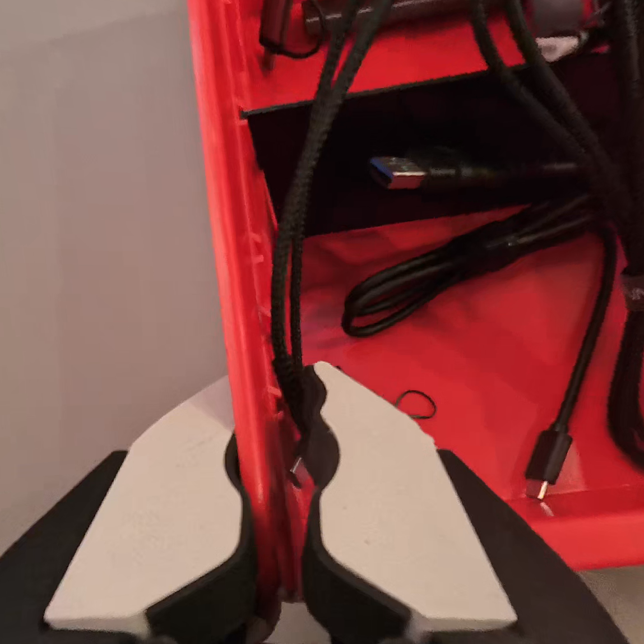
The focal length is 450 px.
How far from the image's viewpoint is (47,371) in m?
0.207

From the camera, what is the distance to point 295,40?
0.264 metres

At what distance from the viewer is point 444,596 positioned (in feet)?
0.199

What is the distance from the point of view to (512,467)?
18.4 centimetres

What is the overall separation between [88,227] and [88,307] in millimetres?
44

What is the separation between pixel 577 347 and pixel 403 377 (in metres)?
0.073

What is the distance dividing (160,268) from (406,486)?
0.182 metres

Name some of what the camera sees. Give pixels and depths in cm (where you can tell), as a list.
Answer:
- braided black cable (294,247)
- loose USB-C plug (550,454): 17.6 cm
- USB-A plug (399,171): 17.4 cm
- black divider (501,119): 17.2 cm
- red bin (216,160): 11.9 cm

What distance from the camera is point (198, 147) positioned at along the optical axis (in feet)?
0.818

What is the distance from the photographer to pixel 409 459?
8.9cm

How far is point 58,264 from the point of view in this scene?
0.745ft

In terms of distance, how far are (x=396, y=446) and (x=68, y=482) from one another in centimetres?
17.0

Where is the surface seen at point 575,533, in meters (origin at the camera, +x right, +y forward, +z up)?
(0.070, 0.124, -0.061)

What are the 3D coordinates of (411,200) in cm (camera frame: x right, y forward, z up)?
(3.6, 20.5, 4.6)

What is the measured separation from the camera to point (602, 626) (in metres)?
0.058
